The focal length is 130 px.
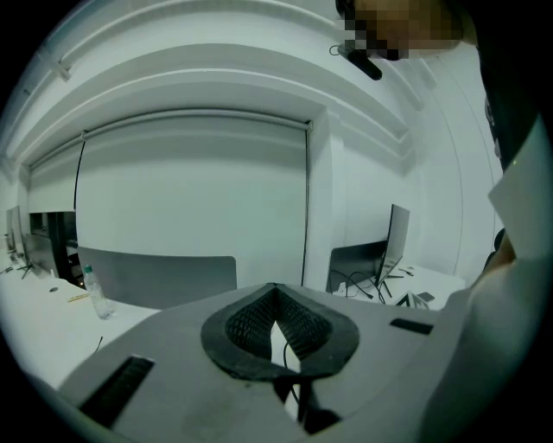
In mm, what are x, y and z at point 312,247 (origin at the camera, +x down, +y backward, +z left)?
(168, -775, -227)

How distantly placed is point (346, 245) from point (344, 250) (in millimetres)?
151

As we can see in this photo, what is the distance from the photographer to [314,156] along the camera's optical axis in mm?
743

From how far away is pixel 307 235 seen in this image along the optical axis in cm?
82.8

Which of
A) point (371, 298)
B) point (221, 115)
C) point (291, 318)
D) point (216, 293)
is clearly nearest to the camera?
point (291, 318)

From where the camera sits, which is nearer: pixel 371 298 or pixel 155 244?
pixel 371 298

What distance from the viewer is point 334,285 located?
59.4 cm

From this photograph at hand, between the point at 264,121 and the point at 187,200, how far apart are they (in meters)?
0.661

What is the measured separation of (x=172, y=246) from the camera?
1.980ft

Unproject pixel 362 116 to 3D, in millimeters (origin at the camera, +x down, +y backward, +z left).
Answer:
(-786, -712, -654)

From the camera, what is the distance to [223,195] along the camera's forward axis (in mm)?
672

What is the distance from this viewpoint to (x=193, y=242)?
2.102ft

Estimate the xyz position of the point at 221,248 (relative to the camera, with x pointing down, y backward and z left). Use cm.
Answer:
(15.7, -68.7, 30.1)

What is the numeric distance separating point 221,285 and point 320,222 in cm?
57.6

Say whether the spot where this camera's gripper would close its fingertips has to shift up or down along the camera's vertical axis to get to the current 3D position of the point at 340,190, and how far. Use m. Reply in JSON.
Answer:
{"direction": "up", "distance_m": 0.209}

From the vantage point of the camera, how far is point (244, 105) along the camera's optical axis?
60.5 centimetres

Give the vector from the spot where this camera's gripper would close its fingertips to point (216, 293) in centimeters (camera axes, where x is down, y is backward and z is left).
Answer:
(22.5, -32.2, 23.3)

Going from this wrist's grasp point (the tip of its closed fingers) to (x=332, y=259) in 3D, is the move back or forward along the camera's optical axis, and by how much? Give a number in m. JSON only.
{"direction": "forward", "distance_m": 0.460}

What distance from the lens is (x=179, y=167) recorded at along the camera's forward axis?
588 mm

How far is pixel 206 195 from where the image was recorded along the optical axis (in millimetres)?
645

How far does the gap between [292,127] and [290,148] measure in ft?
0.535

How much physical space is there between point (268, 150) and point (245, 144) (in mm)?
136

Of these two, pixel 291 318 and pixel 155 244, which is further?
pixel 155 244

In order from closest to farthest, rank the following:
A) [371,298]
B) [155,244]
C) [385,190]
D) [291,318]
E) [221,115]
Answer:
1. [291,318]
2. [371,298]
3. [155,244]
4. [221,115]
5. [385,190]

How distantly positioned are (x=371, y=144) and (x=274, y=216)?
888mm

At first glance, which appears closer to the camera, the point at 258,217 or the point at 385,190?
the point at 258,217

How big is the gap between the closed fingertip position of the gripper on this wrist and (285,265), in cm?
73.5
